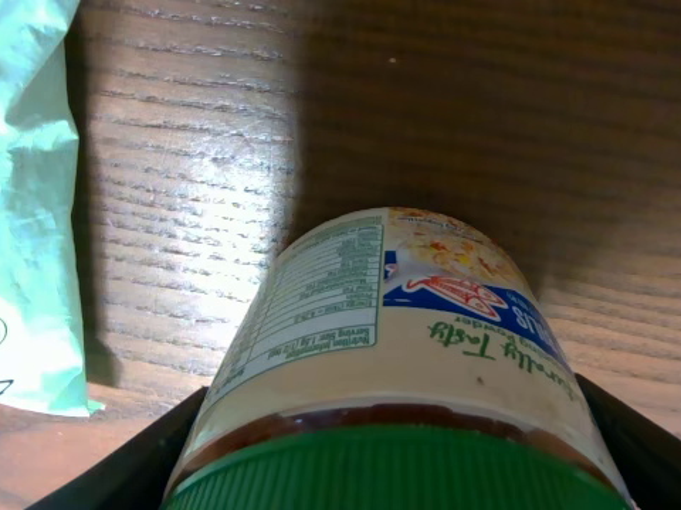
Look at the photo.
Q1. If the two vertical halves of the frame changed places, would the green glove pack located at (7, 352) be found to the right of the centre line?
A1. yes

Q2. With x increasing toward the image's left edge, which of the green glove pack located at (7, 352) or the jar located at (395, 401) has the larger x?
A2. the green glove pack

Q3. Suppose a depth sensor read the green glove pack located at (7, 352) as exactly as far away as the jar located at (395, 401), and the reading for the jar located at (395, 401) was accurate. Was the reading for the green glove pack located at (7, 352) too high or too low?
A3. too low

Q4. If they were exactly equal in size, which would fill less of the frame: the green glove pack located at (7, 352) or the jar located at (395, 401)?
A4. the green glove pack

